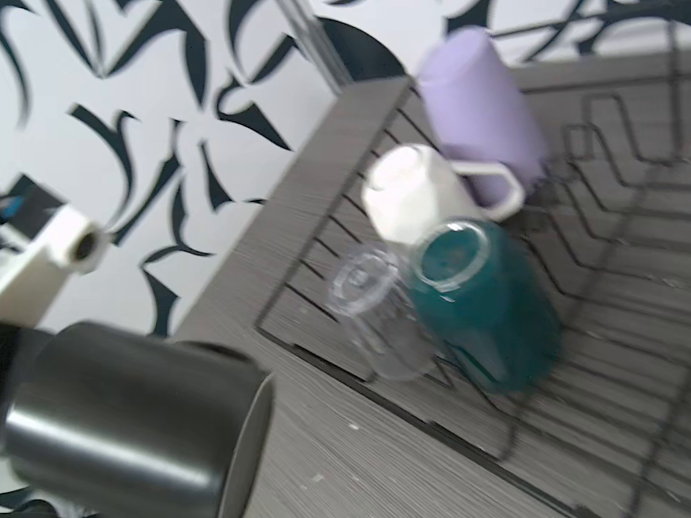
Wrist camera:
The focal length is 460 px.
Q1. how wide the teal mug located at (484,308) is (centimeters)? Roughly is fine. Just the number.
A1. 7

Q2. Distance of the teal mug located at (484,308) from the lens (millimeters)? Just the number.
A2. 277

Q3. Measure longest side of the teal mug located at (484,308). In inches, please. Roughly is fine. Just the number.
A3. 5

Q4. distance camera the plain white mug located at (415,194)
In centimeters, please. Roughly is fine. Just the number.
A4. 35

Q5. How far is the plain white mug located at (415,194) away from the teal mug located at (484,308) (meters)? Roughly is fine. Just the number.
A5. 0.11

